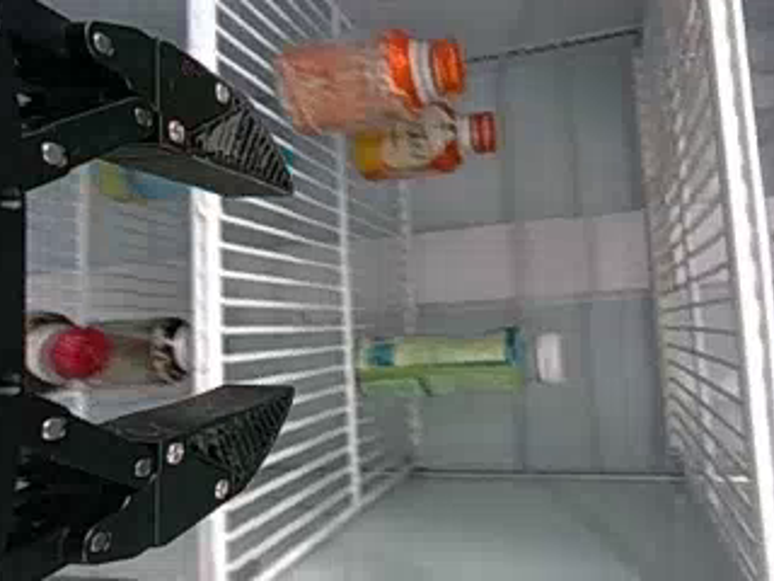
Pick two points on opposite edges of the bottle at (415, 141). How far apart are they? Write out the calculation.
Actual span ≈ 12.9 cm
Opposite edges: (355, 150), (494, 130)
Span in the image = sqrt((494 - 355)^2 + (150 - 130)^2) = 140 px
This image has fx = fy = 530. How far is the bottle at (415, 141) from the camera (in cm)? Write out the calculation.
Depth = focal length * actual span / span in the image = 530 * 12.9 / 140 = 48.8 cm
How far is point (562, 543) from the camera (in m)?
0.38
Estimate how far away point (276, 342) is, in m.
0.68
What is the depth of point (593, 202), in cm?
59.2
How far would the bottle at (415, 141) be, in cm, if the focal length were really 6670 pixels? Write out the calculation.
Depth = focal length * actual span / span in the image = 6670 * 12.9 / 140 = 614.6 cm
